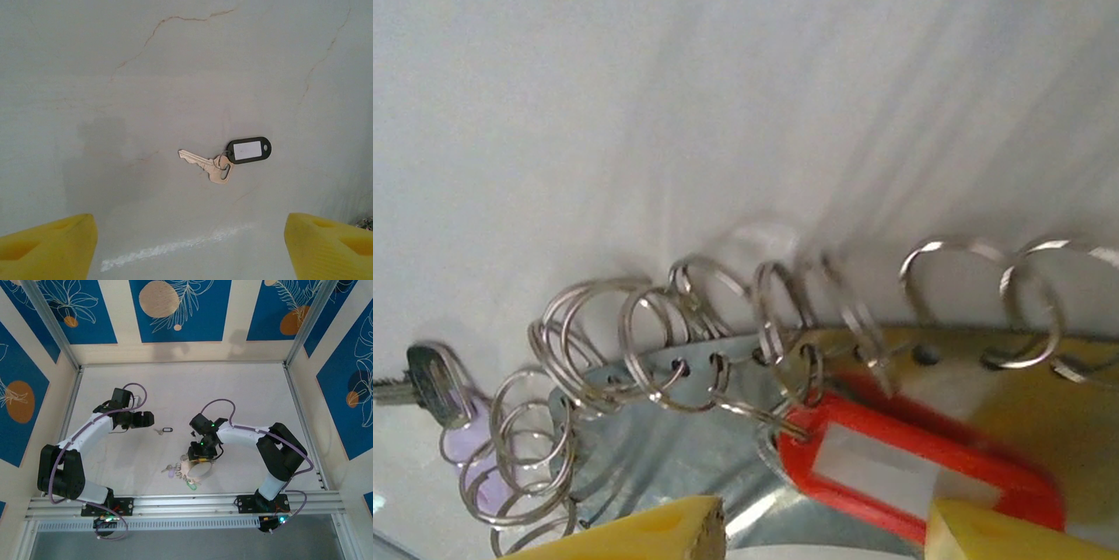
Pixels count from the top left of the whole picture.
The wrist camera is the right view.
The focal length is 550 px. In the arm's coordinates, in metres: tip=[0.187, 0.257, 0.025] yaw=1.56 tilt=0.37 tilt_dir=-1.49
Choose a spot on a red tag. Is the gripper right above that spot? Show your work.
Red tag: pixel (912, 471)
Going straight down, the gripper lands at: (836, 501)
Offset right in the image ≈ 0.012 m
Offset up in the image ≈ 0.010 m
Image right, in the arm's axes = (cos(yaw), sin(yaw)) = (cos(1.56), sin(1.56)) = (0.011, 1.000)
Image up, in the arm's axes = (-sin(yaw), cos(yaw)) = (-1.000, 0.011)
Move = offset right · image right + offset up · image up = 0.012 · (0.011, 1.000) + 0.010 · (-1.000, 0.011) = (-0.010, 0.012) m
Goal = tip + move = (0.187, 0.257) + (-0.010, 0.012) = (0.177, 0.269) m
Length of the move = √((-0.010)² + 0.012²) = 0.016 m
Lined up (within 0.02 m)? 0.016 < 0.02, so yes
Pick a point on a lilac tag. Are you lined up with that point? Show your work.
Lilac tag: pixel (464, 426)
Going straight down, the gripper lands at: (836, 501)
Offset right in the image ≈ -0.116 m
Offset up in the image ≈ -0.025 m, ignoring height (the point only appears above the landing spot because of the viewpoint)
Image right, in the arm's axes = (cos(yaw), sin(yaw)) = (cos(1.56), sin(1.56)) = (0.011, 1.000)
Image up, in the arm's axes = (-sin(yaw), cos(yaw)) = (-1.000, 0.011)
Move = offset right · image right + offset up · image up = -0.116 · (0.011, 1.000) + (-0.025) · (-1.000, 0.011) = (0.024, -0.116) m
Goal = tip + move = (0.187, 0.257) + (0.024, -0.116) = (0.211, 0.141) m
Length of the move = √(0.024² + (-0.116)²) = 0.118 m
Lined up (within 0.02 m)? 0.118 ≥ 0.02, so no
